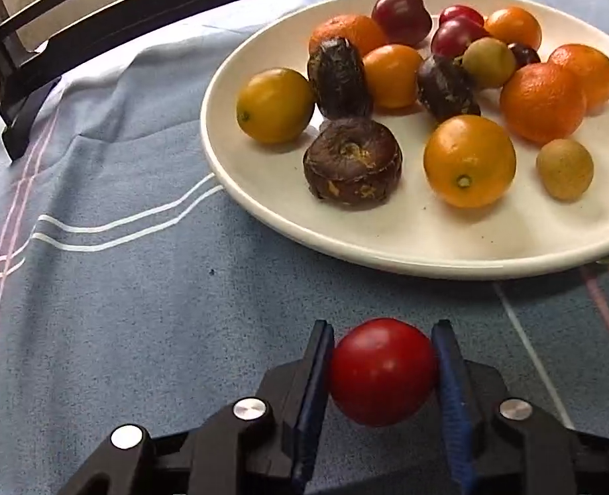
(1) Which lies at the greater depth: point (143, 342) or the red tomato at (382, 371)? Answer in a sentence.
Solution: Of the two, point (143, 342) and the red tomato at (382, 371), the farther is point (143, 342).
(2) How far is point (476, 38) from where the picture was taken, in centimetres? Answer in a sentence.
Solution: Relative to the camera, point (476, 38) sits at a depth of 18.9 centimetres.
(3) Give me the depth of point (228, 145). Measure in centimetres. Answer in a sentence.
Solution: The depth at point (228, 145) is 18.1 centimetres.
